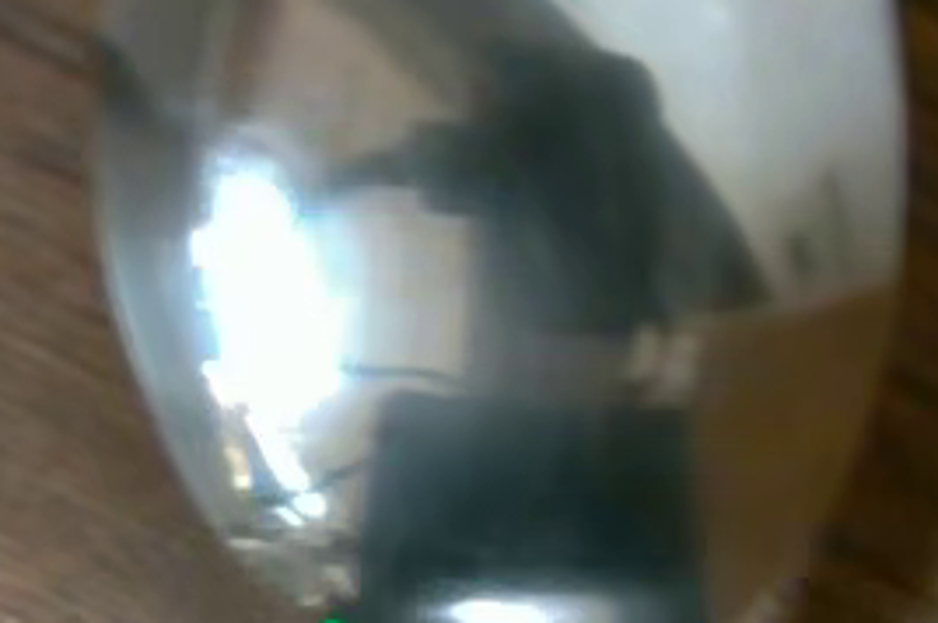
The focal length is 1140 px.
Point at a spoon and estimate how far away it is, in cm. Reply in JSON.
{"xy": [502, 78], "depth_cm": 5.3}
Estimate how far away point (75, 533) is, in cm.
8.1
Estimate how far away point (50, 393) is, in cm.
7.6
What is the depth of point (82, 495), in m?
0.080
